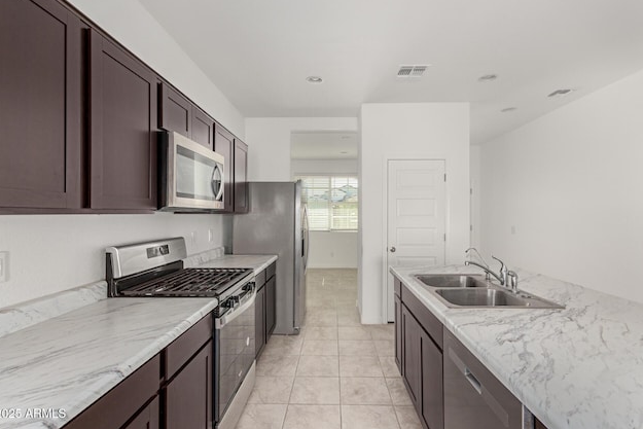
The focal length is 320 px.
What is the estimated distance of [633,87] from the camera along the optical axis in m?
3.19

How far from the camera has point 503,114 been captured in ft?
14.6

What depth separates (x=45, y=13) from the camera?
3.43 feet

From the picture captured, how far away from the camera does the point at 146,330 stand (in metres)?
1.28

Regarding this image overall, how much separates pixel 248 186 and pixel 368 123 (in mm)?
1666

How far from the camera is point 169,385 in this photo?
1.28m

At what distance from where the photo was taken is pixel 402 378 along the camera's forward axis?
253 centimetres

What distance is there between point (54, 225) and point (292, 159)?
652 cm

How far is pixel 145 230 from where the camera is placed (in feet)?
7.20

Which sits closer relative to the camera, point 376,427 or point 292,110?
point 376,427

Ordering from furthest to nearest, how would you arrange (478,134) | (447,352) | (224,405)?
(478,134) → (224,405) → (447,352)

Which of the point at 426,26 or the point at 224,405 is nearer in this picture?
the point at 224,405

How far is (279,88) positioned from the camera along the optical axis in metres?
3.46

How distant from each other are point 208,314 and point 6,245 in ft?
2.84

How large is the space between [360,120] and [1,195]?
3690 mm

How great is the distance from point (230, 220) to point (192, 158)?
2.04 metres

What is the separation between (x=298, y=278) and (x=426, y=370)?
2057 millimetres

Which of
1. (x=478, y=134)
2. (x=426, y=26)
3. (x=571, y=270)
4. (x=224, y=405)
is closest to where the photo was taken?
(x=224, y=405)

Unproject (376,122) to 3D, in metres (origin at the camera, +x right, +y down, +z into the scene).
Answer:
(0.68, -1.14, 4.02)

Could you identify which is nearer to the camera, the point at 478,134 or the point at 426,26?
the point at 426,26

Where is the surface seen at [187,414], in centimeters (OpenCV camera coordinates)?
(-60, 89, 145)

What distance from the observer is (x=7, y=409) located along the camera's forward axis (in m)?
0.74

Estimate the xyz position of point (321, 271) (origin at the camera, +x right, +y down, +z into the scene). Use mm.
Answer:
(-1, 1342, 7707)
